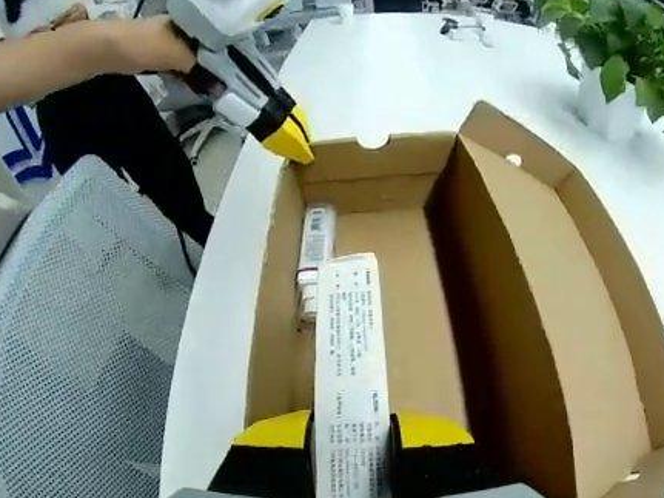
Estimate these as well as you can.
what is distance between point (x=90, y=170) and the long white packet @ (x=353, y=370)
Answer in centimeters. Leave out the unit.
28.5
Measure how far the raised lid @ (x=560, y=309) and point (x=384, y=2) are from each other. Answer in centimeters. Leave out the unit.
272.9
dist point (x=516, y=295) to point (x=627, y=287)? Answer in centimeters. Leave out the unit.
15.0
Depth of the long white packet @ (x=353, y=370) from the viewer? Answer in centimeters. Leave out the unit.
11.5
How far does point (x=139, y=208) lie from the point of view of this shot? Answer in centimeters. Leave out the unit.
28.2
Which one is less deep in the scene, point (x=627, y=287) or the raised lid @ (x=560, y=309)?
raised lid @ (x=560, y=309)
Point (x=216, y=218) to point (x=139, y=208), how far? Answer in centimeters. Leave out the unit.
9.9
Estimate the distance between the camera and point (x=384, y=2). Answer in centimeters. Leave out the unit.
199.8
